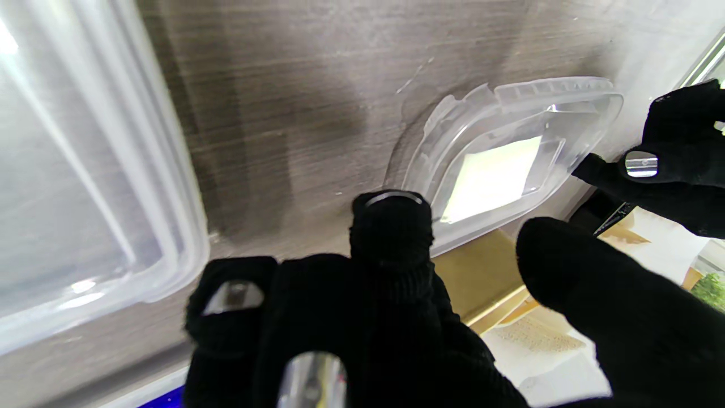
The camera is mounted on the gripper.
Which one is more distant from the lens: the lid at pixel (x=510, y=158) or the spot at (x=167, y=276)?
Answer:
The lid at pixel (x=510, y=158).
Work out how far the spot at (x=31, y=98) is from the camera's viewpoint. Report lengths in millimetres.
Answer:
About 60 mm.
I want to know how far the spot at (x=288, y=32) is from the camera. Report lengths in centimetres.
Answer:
About 8.0 cm.
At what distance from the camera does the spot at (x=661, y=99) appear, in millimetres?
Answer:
About 193 mm.
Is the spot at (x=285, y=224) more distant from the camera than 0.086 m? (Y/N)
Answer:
Y.
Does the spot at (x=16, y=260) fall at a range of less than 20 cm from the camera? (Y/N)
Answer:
Y.
